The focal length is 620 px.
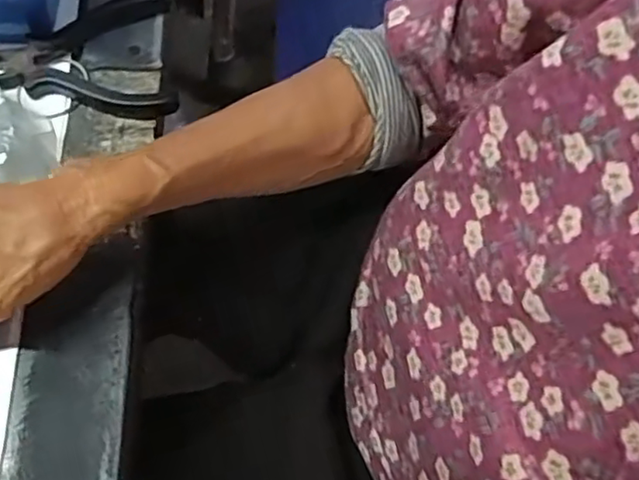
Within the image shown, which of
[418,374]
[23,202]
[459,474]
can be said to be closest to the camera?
[23,202]

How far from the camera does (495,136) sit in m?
0.279

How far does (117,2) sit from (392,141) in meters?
0.196

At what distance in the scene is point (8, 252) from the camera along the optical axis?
0.790 feet

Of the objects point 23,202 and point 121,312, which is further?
point 121,312

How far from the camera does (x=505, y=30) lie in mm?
306

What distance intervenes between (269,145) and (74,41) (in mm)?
164

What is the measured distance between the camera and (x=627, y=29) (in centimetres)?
22.4

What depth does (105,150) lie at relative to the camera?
1.202 ft

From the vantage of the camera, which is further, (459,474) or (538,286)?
(459,474)

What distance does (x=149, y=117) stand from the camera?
1.233ft

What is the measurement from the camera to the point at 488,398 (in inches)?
11.03

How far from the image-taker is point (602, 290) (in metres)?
0.230

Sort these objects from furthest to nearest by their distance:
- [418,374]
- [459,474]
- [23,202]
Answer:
1. [418,374]
2. [459,474]
3. [23,202]

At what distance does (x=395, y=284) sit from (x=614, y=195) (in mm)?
119

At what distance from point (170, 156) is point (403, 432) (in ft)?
0.592

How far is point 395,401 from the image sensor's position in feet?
1.105

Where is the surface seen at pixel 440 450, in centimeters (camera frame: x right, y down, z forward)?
(5.1, 9.7, 29.8)

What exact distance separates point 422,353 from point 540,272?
0.261ft

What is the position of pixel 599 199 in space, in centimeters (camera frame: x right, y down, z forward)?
(9.0, -1.1, 24.4)

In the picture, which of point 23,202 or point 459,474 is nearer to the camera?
point 23,202

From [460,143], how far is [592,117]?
0.063 meters

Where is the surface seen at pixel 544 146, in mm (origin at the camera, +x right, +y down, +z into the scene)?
(76, -32, 260)
